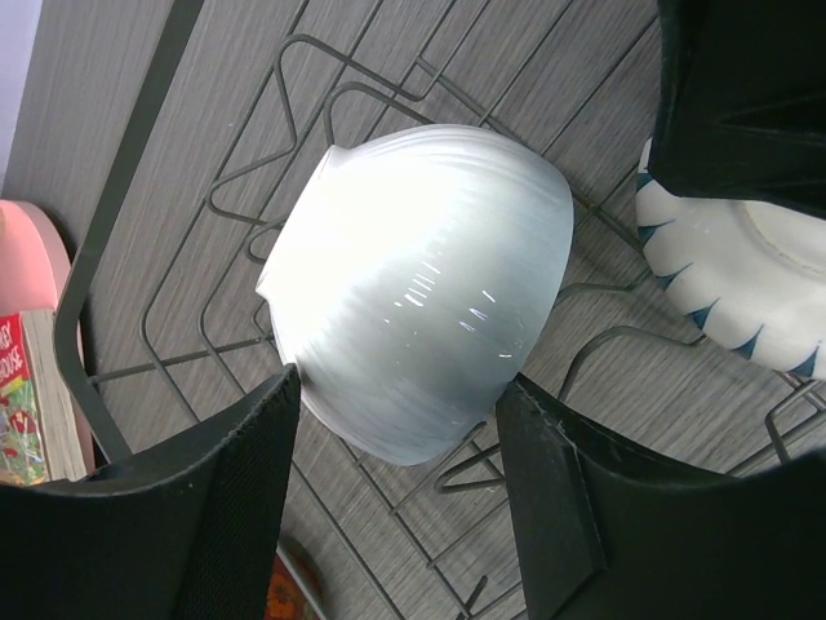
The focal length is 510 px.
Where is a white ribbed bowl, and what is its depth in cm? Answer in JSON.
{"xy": [411, 277], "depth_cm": 12.4}
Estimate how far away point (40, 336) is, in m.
0.39
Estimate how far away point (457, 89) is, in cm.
23.6
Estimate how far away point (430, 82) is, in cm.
24.4
